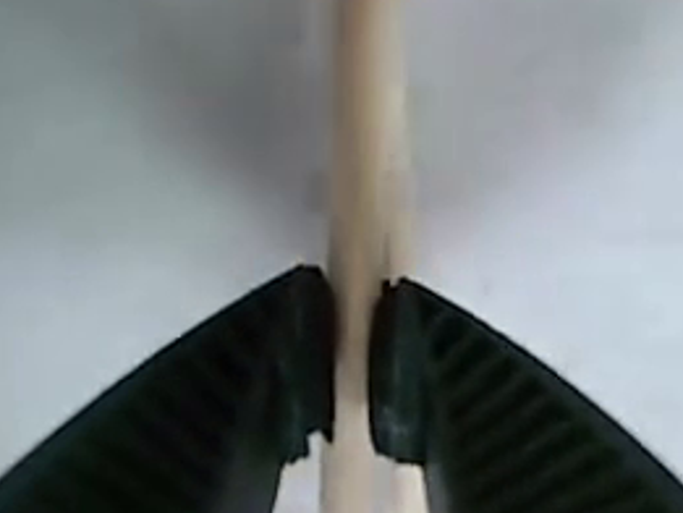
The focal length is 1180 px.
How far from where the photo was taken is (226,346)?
126 millimetres

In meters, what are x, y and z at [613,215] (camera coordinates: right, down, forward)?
(0.037, -0.005, 0.159)

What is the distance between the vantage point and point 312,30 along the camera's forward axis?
150 mm

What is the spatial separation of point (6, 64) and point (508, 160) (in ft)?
0.220

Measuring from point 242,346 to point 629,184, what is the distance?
0.200 feet

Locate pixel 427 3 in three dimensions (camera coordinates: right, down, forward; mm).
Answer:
(11, -32, 148)

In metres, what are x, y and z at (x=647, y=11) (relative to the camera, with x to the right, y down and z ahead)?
(0.039, -0.031, 0.146)

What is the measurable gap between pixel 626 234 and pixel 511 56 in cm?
3.0

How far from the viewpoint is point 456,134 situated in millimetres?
155

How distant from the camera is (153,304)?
0.167 m

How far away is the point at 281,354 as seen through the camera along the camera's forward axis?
0.128 meters

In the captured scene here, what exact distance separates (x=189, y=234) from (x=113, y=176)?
13mm

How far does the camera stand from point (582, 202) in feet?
0.519

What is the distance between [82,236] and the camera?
0.540 ft

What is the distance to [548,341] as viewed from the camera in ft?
0.549

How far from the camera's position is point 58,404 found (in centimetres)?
17.4
